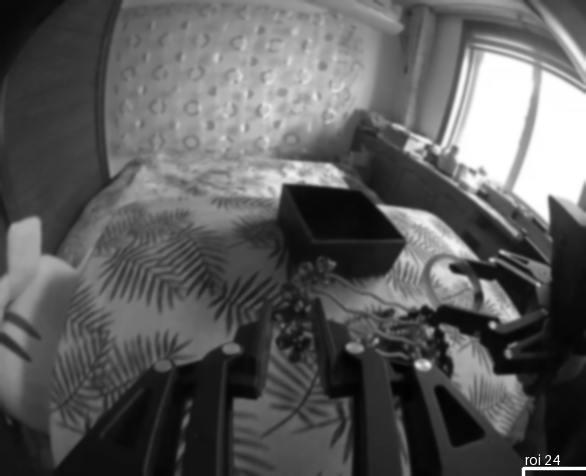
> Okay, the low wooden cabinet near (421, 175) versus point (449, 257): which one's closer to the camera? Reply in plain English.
Between the low wooden cabinet near (421, 175) and point (449, 257), the lens is nearest to point (449, 257).
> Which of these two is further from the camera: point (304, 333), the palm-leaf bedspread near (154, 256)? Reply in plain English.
Seen from the camera, of point (304, 333) and the palm-leaf bedspread near (154, 256) the further one is the palm-leaf bedspread near (154, 256).
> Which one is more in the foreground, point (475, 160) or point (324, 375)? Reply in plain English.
Weighing point (475, 160) against point (324, 375) for camera distance, the nearer is point (324, 375).
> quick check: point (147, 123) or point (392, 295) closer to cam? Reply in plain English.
Comparing point (147, 123) and point (392, 295), the smaller distance from the camera belongs to point (392, 295).
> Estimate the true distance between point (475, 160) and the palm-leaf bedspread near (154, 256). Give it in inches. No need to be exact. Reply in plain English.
Measured point to point, point (475, 160) and the palm-leaf bedspread near (154, 256) are 86in apart.
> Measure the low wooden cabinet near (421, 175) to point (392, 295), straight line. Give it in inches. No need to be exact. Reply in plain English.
The distance separating the low wooden cabinet near (421, 175) and point (392, 295) is roughly 60in.
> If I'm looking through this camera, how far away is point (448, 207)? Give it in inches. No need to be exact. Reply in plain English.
The camera is separated from point (448, 207) by 47in.
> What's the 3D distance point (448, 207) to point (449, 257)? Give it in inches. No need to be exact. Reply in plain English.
From point (448, 207) to point (449, 257) it is 54in.
